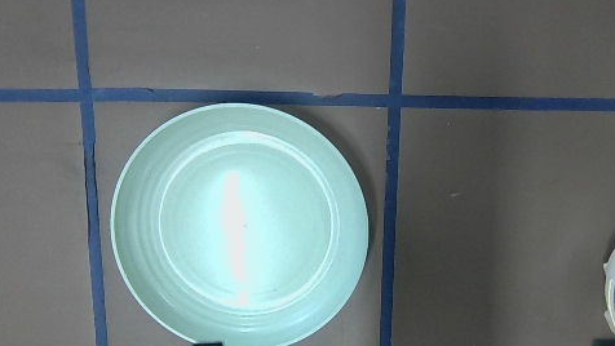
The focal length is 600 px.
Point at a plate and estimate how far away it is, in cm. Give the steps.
Position in the image: (240, 225)
Opposite edges: (113, 193), (365, 260)
Size in pixels = sqrt((365 - 113)^2 + (260 - 193)^2) = 261 px
Actual size: about 20.8 cm
Distance = focal length * actual size / size in pixels = 600 * 20.8 / 261 = 47.8 cm
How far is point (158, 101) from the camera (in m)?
0.474
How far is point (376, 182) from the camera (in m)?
0.485
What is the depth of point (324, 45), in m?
0.469
